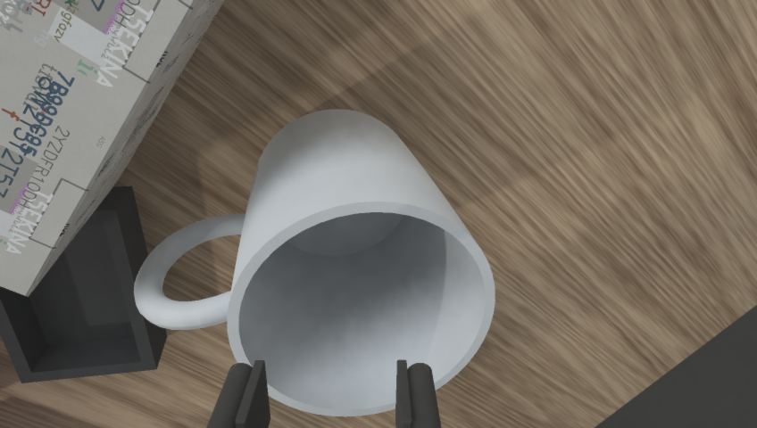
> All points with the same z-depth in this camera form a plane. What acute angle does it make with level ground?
29 deg.
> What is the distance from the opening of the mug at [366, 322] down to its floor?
103 millimetres.
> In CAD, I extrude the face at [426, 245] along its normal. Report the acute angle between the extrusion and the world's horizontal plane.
1 deg.
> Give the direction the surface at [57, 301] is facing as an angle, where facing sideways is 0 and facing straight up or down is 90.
90 deg.
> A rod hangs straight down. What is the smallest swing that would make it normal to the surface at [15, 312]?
90 deg.
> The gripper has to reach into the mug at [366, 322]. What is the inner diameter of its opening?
82 millimetres.
